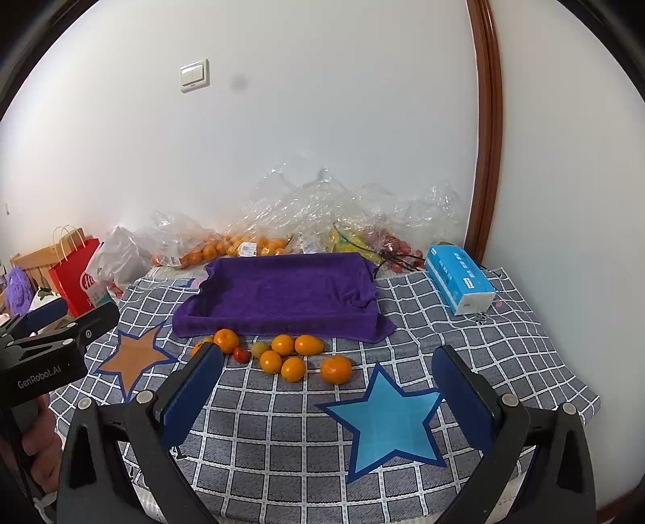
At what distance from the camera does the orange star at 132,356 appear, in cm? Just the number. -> 33.3
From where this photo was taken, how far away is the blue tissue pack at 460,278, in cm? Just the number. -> 41.0
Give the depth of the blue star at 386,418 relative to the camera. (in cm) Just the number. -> 26.5
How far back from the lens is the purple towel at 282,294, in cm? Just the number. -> 48.7
